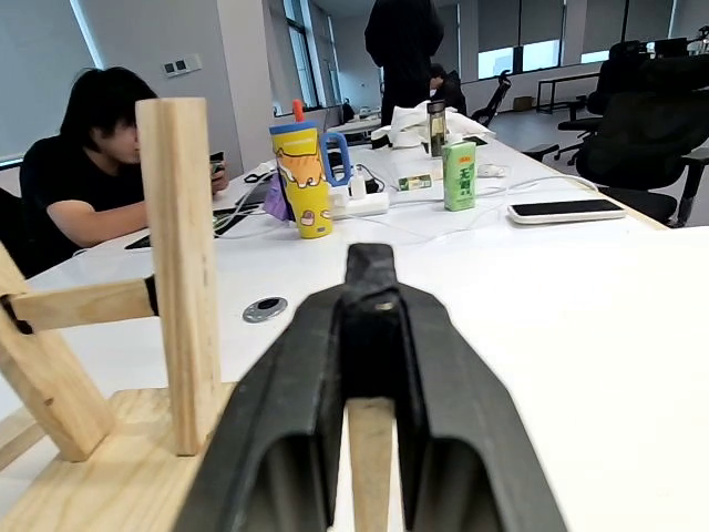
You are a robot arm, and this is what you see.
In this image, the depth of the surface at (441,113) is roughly 1157 millimeters.
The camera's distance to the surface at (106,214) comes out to 911 millimeters.
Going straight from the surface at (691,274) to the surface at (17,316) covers 601 millimeters.
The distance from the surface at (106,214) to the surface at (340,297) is 1087 millimeters.
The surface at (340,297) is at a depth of 82 millimeters.
